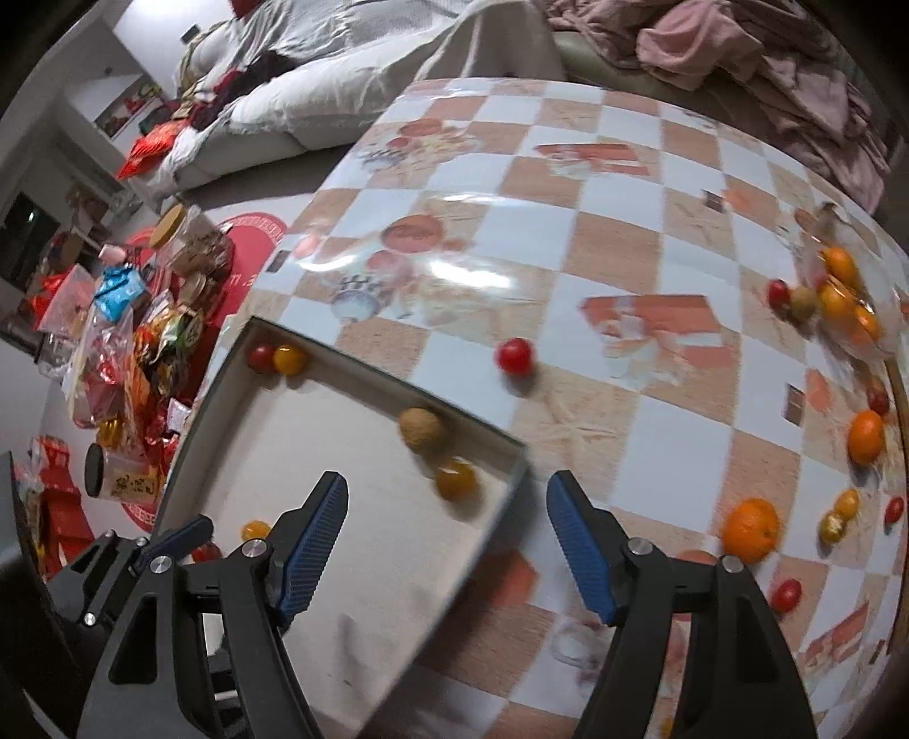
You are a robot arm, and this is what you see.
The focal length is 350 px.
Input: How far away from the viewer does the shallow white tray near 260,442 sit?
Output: 22.0cm.
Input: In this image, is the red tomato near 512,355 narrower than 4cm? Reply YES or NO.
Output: YES.
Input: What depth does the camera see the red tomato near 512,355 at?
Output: 18.1cm.
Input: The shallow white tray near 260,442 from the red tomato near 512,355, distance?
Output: 17.9cm.
